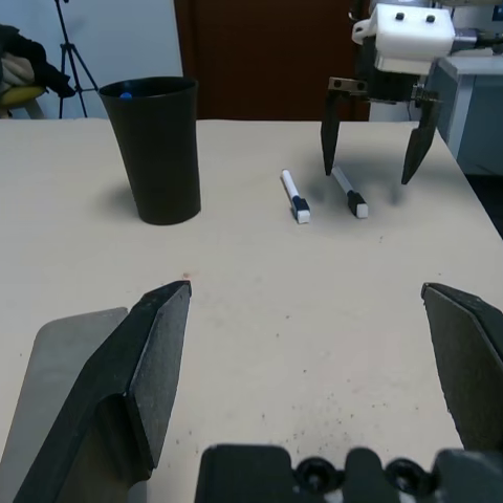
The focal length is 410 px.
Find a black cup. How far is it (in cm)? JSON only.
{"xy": [152, 110], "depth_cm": 31.1}
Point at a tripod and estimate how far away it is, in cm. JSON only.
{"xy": [70, 51], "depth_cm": 187.8}
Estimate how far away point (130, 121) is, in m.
0.32
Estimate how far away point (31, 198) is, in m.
0.43
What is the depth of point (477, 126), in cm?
165.0
